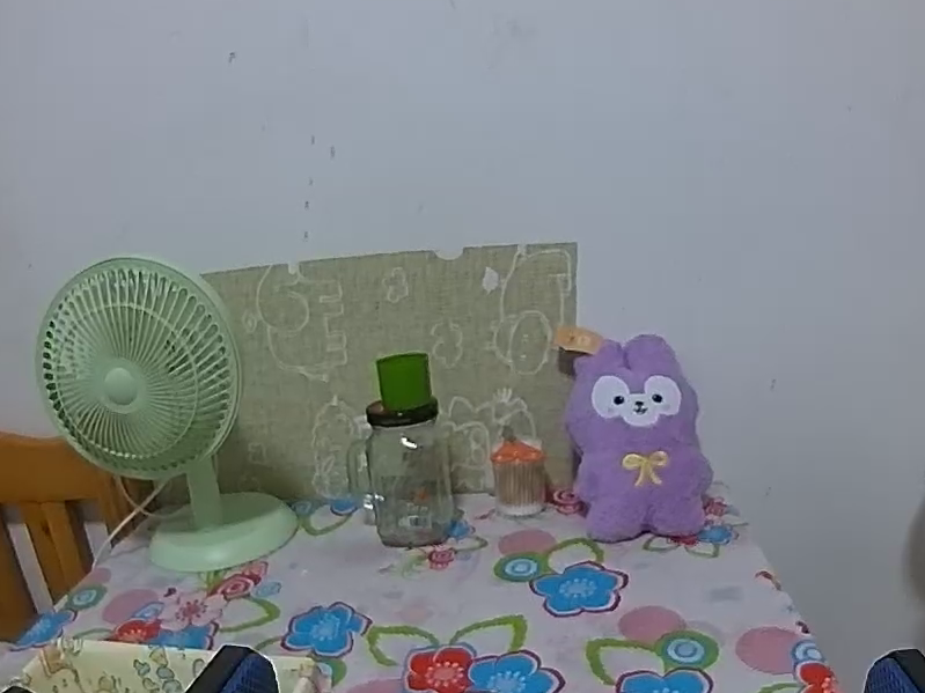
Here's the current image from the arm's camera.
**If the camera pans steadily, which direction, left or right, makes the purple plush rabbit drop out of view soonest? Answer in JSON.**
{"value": "left"}

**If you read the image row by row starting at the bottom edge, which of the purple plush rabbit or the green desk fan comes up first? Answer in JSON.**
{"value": "the purple plush rabbit"}

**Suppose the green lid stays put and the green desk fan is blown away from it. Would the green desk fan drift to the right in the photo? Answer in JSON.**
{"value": "no"}

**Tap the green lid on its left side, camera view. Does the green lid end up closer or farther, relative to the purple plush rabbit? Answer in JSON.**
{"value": "closer"}

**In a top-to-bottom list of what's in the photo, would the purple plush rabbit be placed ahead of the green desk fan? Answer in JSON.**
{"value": "no"}

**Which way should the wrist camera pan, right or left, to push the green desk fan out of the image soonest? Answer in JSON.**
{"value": "right"}

